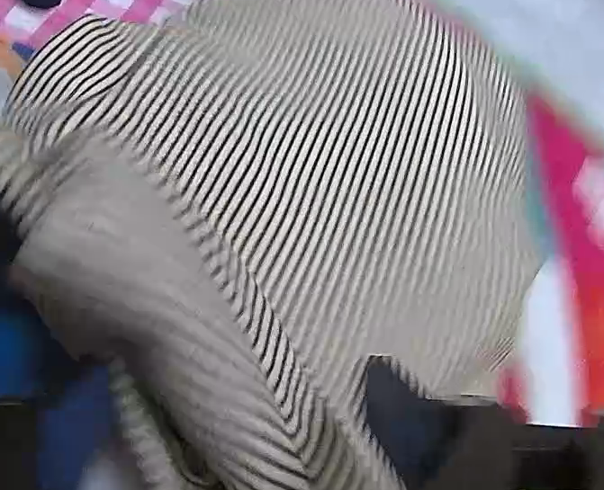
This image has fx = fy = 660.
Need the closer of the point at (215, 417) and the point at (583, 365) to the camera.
The point at (215, 417)
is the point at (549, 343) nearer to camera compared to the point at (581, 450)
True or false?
False
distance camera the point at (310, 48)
About 25.9 centimetres
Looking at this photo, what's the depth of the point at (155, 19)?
About 33.9 centimetres
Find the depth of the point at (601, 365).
About 31.0 centimetres
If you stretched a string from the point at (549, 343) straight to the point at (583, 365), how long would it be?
About 2.3 centimetres
